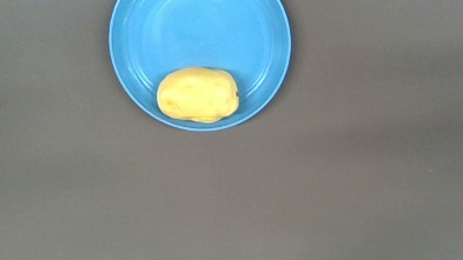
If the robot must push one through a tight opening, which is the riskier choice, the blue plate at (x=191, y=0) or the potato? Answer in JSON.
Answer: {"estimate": "the blue plate"}
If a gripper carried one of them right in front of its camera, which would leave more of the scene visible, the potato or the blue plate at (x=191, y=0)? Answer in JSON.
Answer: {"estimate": "the potato"}
